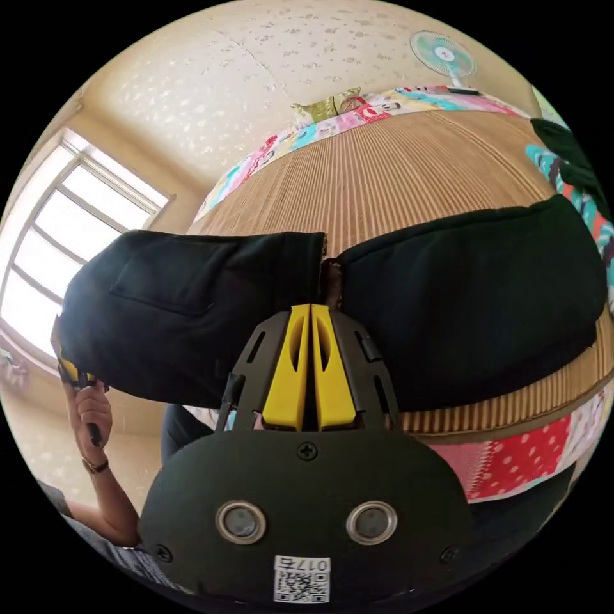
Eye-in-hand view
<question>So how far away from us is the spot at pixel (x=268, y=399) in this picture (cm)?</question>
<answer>6.5 centimeters.</answer>
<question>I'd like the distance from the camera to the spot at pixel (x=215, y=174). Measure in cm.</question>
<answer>135.2 centimeters.</answer>
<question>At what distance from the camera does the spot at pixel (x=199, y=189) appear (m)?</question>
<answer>1.497 meters.</answer>
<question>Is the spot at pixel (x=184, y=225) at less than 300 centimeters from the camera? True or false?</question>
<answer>True.</answer>
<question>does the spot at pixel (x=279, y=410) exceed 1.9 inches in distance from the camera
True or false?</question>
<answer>True.</answer>
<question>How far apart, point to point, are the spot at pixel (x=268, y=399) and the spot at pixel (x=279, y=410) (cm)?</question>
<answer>0.7 centimeters.</answer>
